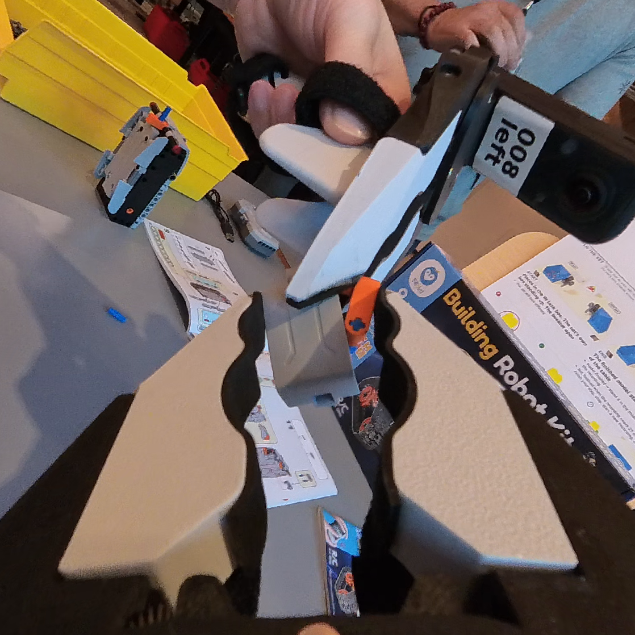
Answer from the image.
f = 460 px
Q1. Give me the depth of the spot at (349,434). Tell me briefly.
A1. Measured from the camera, the spot at (349,434) is 54.9 cm away.

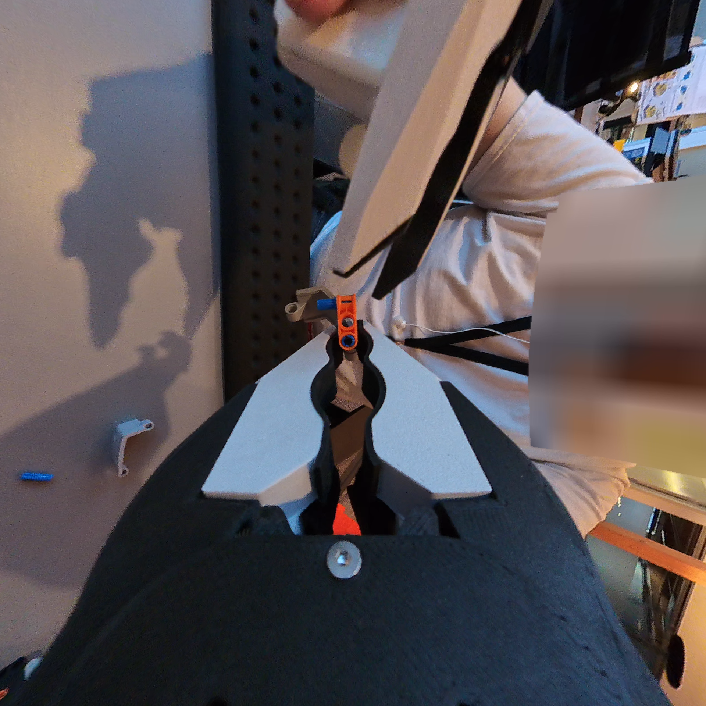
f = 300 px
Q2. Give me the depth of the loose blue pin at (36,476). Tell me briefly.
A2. Measured from the camera, the loose blue pin at (36,476) is 21.2 cm away.

